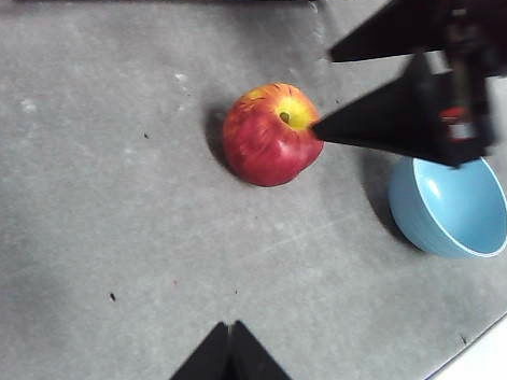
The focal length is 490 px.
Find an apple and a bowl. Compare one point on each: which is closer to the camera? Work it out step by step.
Apple: pixel (271, 134), depth ≈ 35.3 cm
Bowl: pixel (449, 209), depth ≈ 49.0 cm
Compare the depths: 35.3 < 49.0
Closer: apple
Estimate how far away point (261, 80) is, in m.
0.446
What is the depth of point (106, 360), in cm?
28.7
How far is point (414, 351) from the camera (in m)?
0.413
